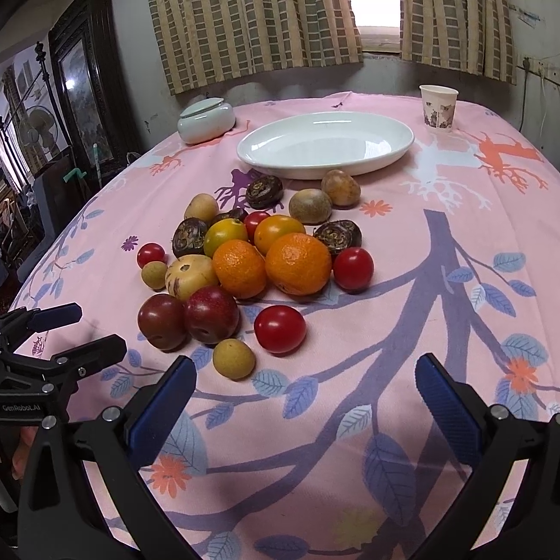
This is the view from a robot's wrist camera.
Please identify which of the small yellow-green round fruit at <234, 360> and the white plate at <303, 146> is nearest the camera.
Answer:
The small yellow-green round fruit is in front.
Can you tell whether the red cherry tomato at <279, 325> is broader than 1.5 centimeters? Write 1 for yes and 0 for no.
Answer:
1
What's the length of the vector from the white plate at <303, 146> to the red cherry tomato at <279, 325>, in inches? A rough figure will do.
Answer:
~13 inches
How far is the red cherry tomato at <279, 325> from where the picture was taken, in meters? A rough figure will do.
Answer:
Roughly 0.16 meters.
